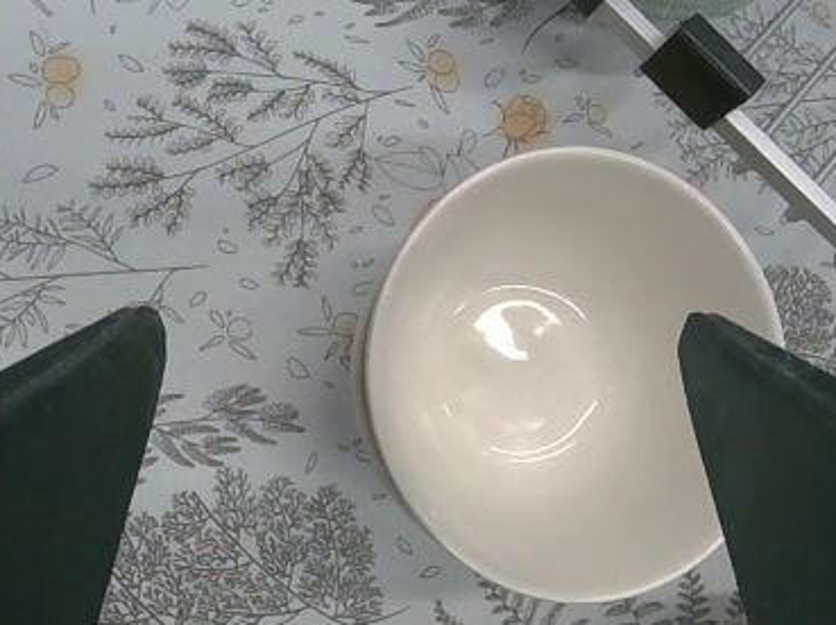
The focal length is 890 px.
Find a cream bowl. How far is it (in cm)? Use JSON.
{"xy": [519, 386], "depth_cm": 28.2}
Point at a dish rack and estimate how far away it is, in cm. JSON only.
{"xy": [812, 200], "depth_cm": 27.6}
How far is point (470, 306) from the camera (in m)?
0.277
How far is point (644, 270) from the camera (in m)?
0.265
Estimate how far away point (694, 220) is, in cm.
24.8
